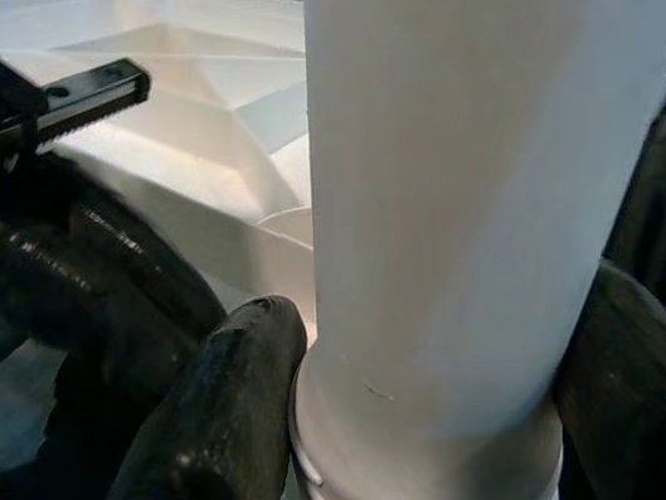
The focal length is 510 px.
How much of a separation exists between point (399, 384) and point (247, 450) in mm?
20

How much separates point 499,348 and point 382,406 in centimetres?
1.7

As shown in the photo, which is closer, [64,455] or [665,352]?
[665,352]

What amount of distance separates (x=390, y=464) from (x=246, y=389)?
2.3 cm

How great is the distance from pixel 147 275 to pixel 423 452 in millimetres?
79

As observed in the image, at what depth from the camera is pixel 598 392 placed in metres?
0.064

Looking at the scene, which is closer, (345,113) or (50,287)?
(345,113)

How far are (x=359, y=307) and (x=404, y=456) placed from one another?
0.024m

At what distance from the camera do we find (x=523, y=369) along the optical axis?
0.208 feet

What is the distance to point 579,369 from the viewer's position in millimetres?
67

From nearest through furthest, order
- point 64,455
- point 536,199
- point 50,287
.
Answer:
point 536,199 < point 50,287 < point 64,455

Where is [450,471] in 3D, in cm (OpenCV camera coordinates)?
(1.6, 3.0, 7.0)

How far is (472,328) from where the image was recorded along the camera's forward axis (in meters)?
0.058

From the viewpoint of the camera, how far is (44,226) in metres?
0.117

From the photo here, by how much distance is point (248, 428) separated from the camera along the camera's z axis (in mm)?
65

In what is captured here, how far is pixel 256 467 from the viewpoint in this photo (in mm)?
64

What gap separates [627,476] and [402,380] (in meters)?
0.029

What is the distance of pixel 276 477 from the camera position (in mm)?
71

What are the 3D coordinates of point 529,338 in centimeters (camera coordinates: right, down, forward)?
(2.4, 1.1, 6.1)

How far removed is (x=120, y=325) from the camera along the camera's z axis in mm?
113

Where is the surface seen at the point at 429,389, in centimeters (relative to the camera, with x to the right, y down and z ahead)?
(1.2, 1.7, 6.3)

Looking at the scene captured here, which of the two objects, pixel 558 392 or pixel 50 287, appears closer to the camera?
pixel 558 392

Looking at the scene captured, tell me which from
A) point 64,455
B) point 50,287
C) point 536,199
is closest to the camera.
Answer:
point 536,199
